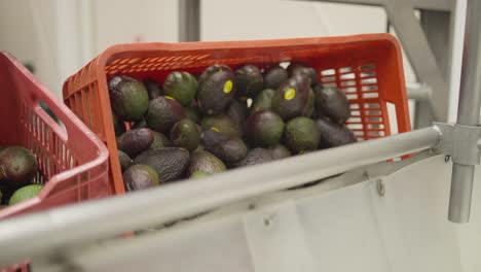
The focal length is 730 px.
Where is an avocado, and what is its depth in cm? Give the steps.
Location: (165, 162)
Endpoints: (134, 159), (188, 165)
Span in pixels = √((188 − 134)² + (165 − 159)²) = 54 px
Physical span ≈ 8.7 cm
Distance = focal length × physical span / span in pixels = 730 × 8.7 / 54 = 117.6 cm
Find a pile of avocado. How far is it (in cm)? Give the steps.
Location: (222, 120)
Endpoints: (115, 132), (347, 105)
Span in pixels = √((347 − 115)² + (132 − 105)²) = 234 px
Physical span ≈ 40.6 cm
Distance = focal length × physical span / span in pixels = 730 × 40.6 / 234 = 126.7 cm
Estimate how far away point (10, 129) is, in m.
1.250
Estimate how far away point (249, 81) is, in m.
1.333
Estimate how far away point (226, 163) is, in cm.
121.7
